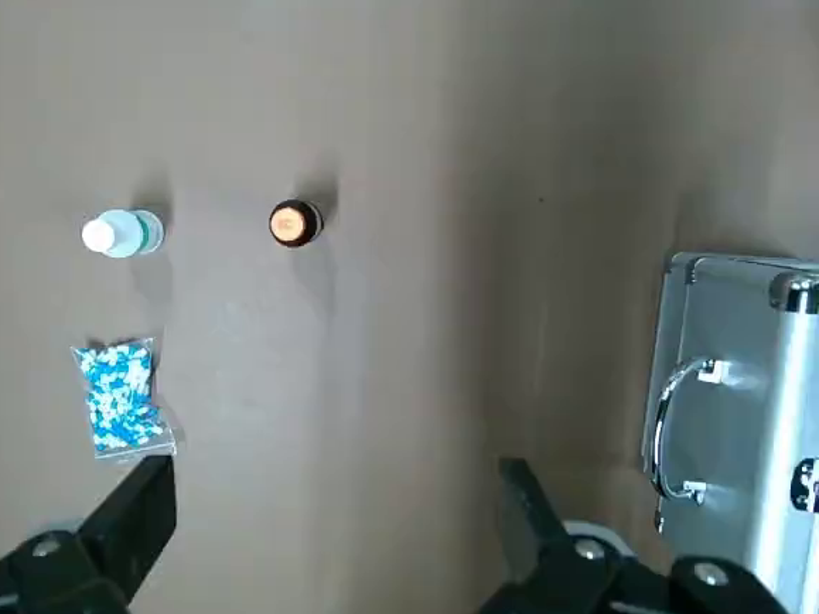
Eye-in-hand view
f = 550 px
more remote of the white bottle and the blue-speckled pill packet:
The blue-speckled pill packet.
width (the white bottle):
1.7 in.
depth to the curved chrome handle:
16.3 in.
